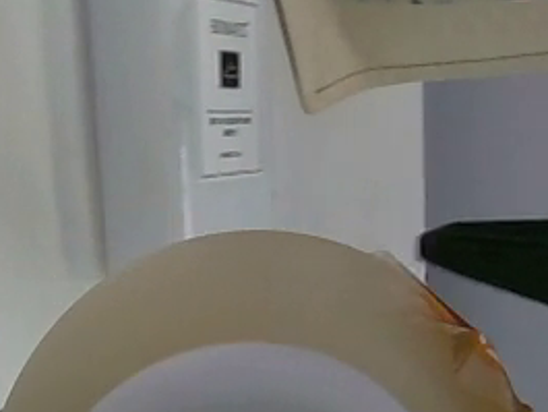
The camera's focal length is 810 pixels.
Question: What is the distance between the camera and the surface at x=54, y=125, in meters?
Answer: That's 0.322 m.

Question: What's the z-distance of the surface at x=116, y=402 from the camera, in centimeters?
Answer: Estimated at 8.2 cm.

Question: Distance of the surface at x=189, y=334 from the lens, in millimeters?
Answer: Looks like 99 mm.

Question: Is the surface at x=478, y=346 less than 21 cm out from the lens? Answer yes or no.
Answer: yes

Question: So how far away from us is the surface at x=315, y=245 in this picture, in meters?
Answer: 0.113 m from the camera.

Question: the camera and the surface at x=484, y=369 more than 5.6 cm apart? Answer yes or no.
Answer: yes

